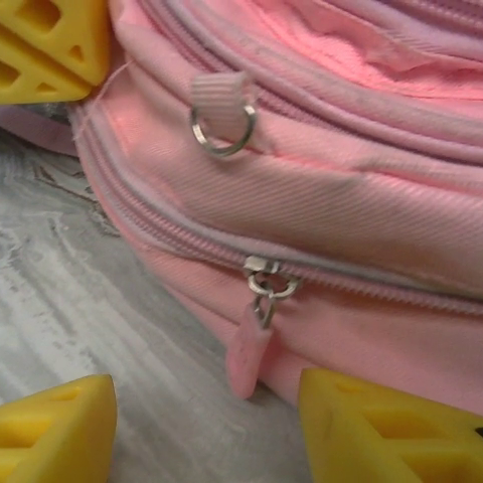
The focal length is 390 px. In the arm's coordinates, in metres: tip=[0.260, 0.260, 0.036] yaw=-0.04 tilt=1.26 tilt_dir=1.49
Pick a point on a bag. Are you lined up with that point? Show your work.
Bag: at (306, 161)
Going straight down, the gripper lands at: (198, 426)
Gap right in the image ≈ 0.012 m
Gap up in the image ≈ 0.012 m
Image right, in the arm's axes = (cos(yaw), sin(yaw)) = (cos(-0.04), sin(-0.04)) = (0.999, -0.040)
Image up, in the arm's axes = (-sin(yaw), cos(yaw)) = (0.040, 0.999)
Move = gap right × image right + gap up × image up = 0.012 × (0.999, -0.040) + 0.012 × (0.040, 0.999) = (0.012, 0.012) m
Goal = tip + move = (0.260, 0.260) + (0.012, 0.012) = (0.272, 0.272) m
Length of the move = √(0.012² + 0.012²) = 0.017 m
Lined up (within 0.02 m)? 0.017 < 0.02, so yes
